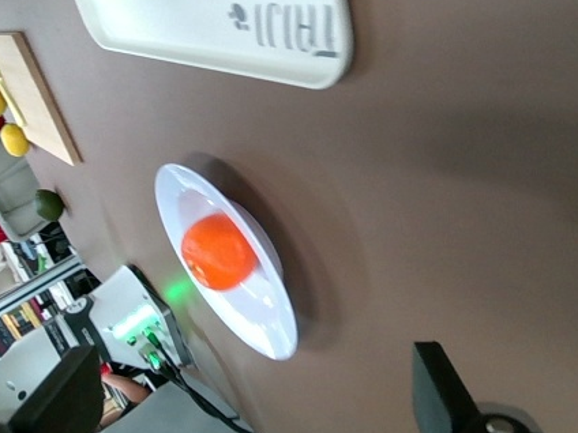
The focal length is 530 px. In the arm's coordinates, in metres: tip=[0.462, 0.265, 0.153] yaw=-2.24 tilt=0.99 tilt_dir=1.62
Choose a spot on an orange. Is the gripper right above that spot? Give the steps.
Orange: pixel (218, 258)
Where the gripper would land: (517, 144)
Gap right in the image: about -0.204 m
Gap up in the image: about -0.226 m
Image right, in the arm's axes = (cos(yaw), sin(yaw)) = (cos(-2.24), sin(-2.24)) = (-0.620, -0.784)
Image up, in the arm's axes = (-sin(yaw), cos(yaw)) = (0.784, -0.620)
Move = gap right * image right + gap up * image up = -0.204 * (-0.620, -0.784) + (-0.226) * (0.784, -0.620) = (-0.051, 0.300) m
New position = tip + move = (0.462, 0.265) + (-0.051, 0.300) = (0.411, 0.565) m
Distance to move = sqrt((-0.051)^2 + 0.300^2) = 0.304 m
Lined up (within 0.02 m)? 0.304 >= 0.02, so no
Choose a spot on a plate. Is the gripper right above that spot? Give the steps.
Plate: pixel (255, 309)
Where the gripper would land: (517, 144)
Gap right in the image: about -0.189 m
Gap up in the image: about -0.315 m
Image right, in the arm's axes = (cos(yaw), sin(yaw)) = (cos(-2.24), sin(-2.24)) = (-0.620, -0.784)
Image up, in the arm's axes = (-sin(yaw), cos(yaw)) = (0.784, -0.620)
Move = gap right * image right + gap up * image up = -0.189 * (-0.620, -0.784) + (-0.315) * (0.784, -0.620) = (-0.130, 0.343) m
New position = tip + move = (0.462, 0.265) + (-0.130, 0.343) = (0.332, 0.608) m
Distance to move = sqrt((-0.130)^2 + 0.343^2) = 0.367 m
Lined up (within 0.02 m)? 0.367 >= 0.02, so no
